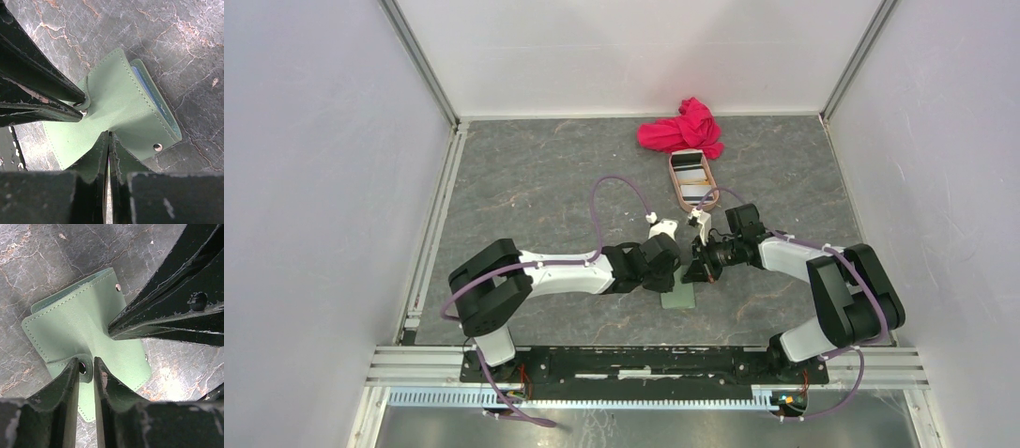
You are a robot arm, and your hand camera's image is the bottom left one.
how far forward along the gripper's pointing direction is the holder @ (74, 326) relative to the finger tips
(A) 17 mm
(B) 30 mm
A
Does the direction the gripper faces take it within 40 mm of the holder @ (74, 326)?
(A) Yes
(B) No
A
